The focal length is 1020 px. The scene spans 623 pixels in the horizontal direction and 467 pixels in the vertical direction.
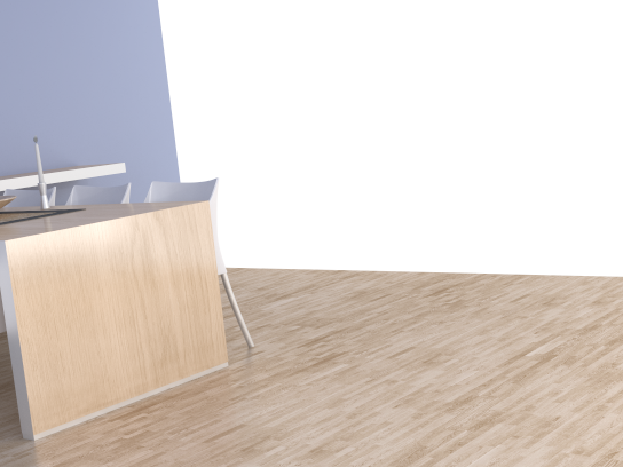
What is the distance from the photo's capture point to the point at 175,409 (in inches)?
150

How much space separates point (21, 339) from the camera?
3563 millimetres

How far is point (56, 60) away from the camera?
652 cm

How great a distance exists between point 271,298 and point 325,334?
112cm

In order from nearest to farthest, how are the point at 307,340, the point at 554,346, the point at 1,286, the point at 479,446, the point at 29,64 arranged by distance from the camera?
the point at 479,446 → the point at 1,286 → the point at 554,346 → the point at 307,340 → the point at 29,64

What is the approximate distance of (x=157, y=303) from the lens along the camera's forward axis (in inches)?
160

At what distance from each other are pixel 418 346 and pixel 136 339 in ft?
3.95

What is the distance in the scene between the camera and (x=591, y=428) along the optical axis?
3.10m

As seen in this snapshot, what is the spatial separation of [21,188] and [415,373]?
334 centimetres

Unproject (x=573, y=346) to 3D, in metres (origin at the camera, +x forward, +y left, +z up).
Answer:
(4.08, -1.05, -0.45)

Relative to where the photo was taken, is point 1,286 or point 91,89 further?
point 91,89

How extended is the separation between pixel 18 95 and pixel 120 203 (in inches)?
71.3

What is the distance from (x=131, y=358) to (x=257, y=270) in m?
2.98

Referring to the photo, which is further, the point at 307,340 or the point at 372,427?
the point at 307,340

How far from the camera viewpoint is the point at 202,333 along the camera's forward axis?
4244mm

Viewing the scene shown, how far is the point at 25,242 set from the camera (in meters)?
3.58

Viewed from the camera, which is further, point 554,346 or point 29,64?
point 29,64

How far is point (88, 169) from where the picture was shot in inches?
242

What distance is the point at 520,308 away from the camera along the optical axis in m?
4.86

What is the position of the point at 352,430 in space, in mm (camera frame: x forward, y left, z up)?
(3328, -134, -648)

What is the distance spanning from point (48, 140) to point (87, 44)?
2.38ft

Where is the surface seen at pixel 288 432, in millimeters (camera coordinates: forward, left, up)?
(3388, 78, -663)

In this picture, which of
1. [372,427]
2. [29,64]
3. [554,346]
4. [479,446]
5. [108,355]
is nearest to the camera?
[479,446]
